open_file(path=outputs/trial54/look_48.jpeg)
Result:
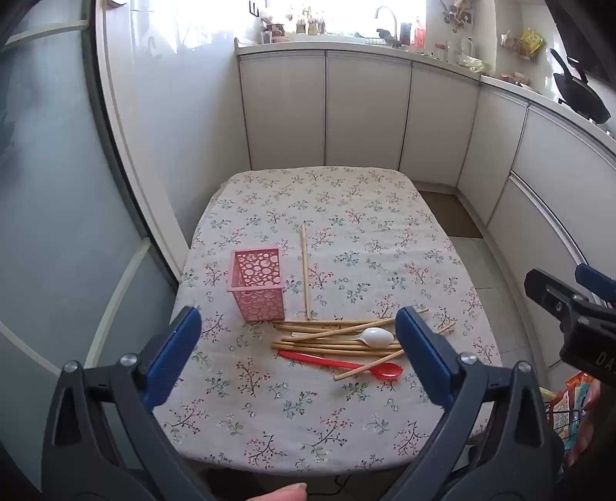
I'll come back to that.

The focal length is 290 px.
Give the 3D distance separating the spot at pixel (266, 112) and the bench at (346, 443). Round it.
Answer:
~120 cm
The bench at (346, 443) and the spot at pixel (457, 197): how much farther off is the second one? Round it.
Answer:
~96 cm
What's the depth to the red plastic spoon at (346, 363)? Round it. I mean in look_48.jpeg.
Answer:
~31 cm
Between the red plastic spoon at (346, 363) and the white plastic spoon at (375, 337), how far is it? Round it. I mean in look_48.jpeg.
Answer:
~6 cm
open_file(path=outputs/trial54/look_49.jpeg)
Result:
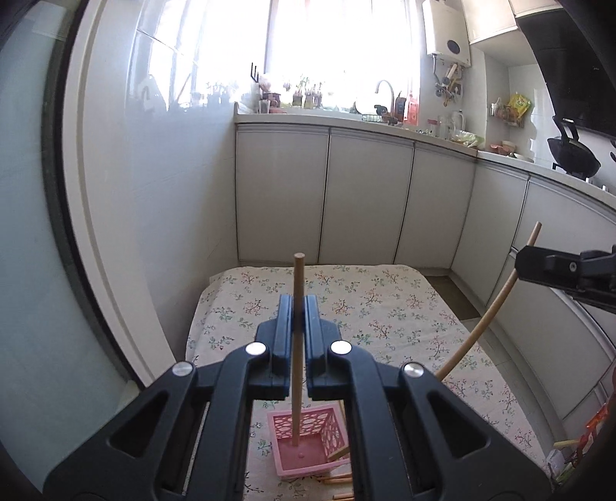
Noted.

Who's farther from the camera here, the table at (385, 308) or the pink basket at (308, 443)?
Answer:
the table
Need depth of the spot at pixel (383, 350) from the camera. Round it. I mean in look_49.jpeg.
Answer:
~41 cm
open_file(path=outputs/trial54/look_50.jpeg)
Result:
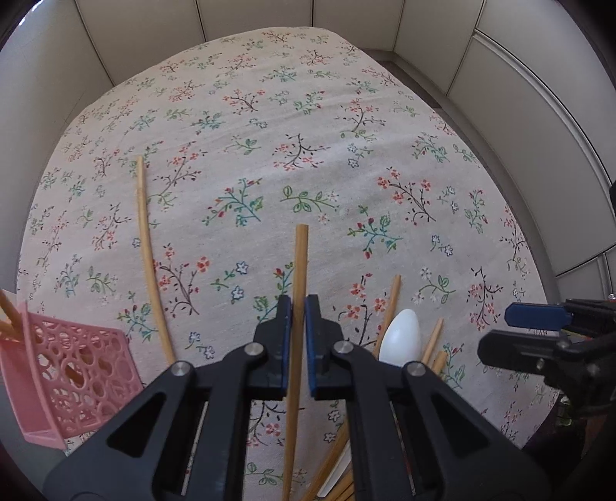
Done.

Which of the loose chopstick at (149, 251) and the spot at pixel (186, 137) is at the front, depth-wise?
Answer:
the loose chopstick at (149, 251)
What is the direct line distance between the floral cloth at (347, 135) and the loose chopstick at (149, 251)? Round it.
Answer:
~21 cm
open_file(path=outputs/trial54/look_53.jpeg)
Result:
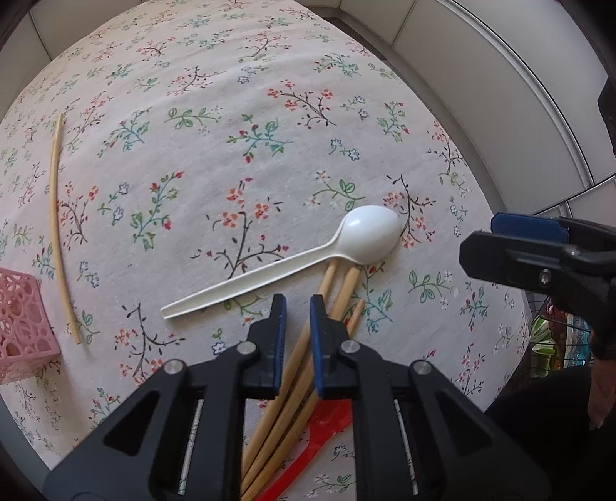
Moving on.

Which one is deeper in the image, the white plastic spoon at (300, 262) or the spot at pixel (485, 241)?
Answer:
the white plastic spoon at (300, 262)
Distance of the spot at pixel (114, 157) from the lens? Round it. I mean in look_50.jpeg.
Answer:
~22 cm
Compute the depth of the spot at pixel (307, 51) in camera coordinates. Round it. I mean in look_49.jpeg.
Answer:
~125 cm
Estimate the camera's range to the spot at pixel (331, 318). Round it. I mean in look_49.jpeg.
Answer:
~50 cm
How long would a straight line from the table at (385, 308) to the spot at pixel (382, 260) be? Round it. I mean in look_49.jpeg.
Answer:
~67 cm
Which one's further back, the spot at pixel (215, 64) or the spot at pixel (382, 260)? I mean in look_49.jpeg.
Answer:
the spot at pixel (382, 260)
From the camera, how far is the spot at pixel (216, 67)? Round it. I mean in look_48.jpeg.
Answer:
~67 cm
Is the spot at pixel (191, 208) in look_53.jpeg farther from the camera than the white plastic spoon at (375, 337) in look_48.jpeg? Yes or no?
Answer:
no
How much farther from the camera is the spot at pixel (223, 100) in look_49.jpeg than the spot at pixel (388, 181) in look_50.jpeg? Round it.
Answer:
52 cm
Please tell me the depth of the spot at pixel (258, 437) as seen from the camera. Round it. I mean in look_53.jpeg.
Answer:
~11 cm
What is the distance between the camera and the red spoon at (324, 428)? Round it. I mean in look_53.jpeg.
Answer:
~11 cm
